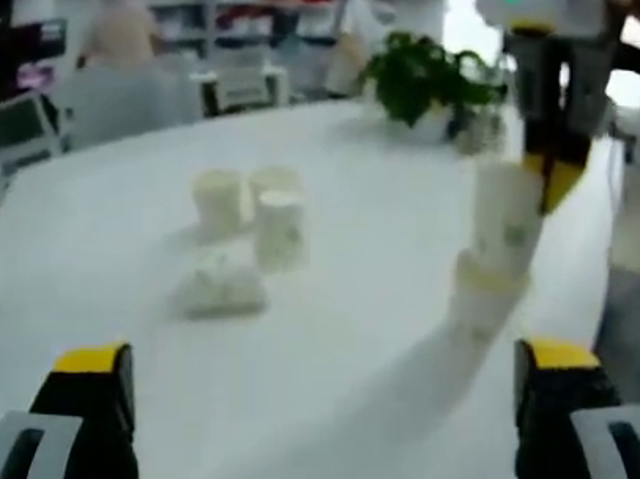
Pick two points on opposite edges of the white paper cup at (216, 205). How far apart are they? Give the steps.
True span: about 5.8 cm
Edge pixels: (196, 206), (240, 204)
Span in pixels = sqrt((240 - 196)^2 + (206 - 204)^2) = 44 px
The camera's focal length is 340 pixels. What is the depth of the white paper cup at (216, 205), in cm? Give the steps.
Distance = focal length * true span / span in pixels = 340 * 5.8 / 44 = 44.8 cm
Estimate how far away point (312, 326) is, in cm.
31.4
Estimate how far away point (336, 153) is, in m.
0.78
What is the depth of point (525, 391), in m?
0.07
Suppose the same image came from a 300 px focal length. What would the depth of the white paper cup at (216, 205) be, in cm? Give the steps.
Distance = focal length * true span / span in pixels = 300 * 5.8 / 44 = 39.5 cm
